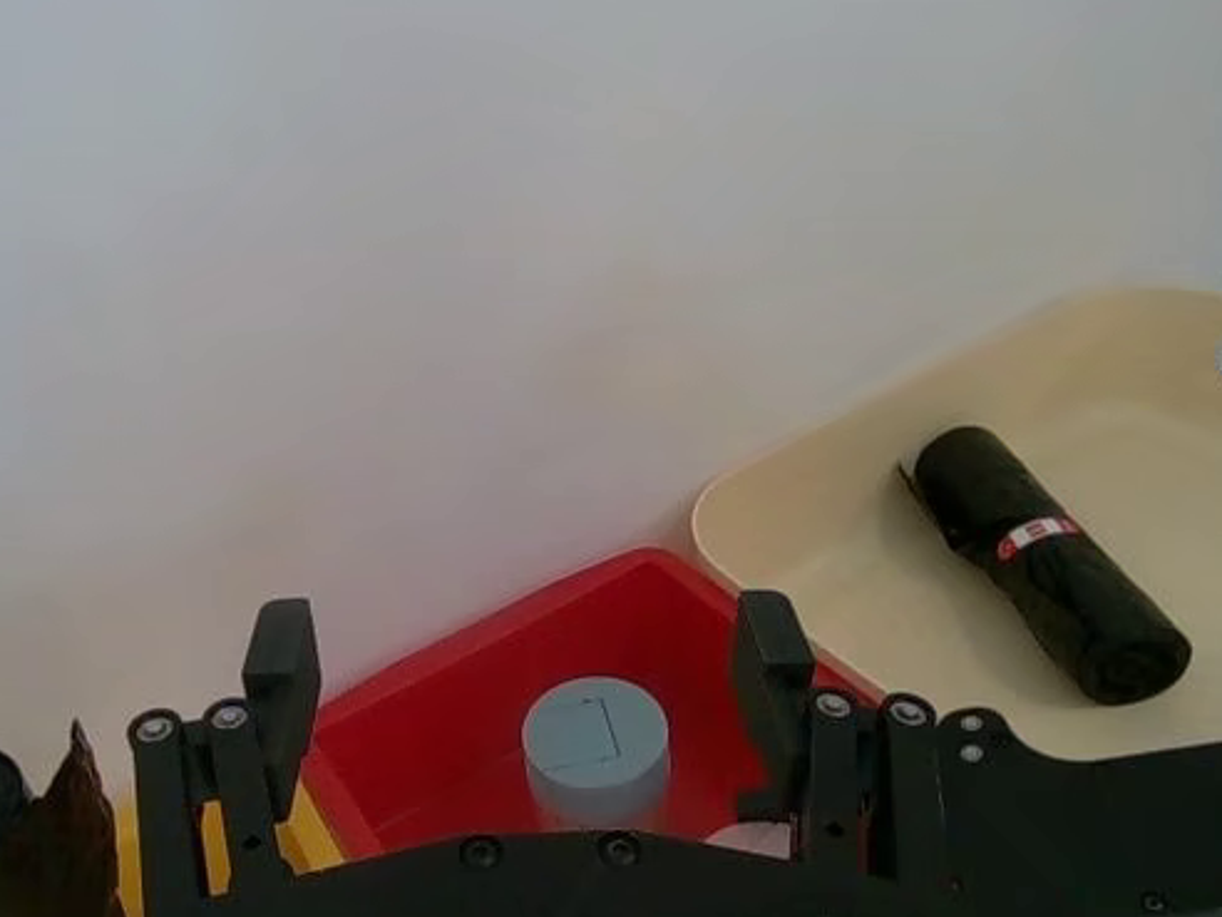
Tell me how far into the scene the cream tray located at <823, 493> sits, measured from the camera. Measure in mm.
487 millimetres
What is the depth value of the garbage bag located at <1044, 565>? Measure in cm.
43.5 centimetres
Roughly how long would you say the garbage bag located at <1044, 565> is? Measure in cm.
16.3 centimetres
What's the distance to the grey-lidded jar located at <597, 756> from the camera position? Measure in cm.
32.7 centimetres
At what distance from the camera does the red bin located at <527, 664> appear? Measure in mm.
418 millimetres
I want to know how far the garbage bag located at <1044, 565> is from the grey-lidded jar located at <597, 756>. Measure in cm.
24.4 centimetres
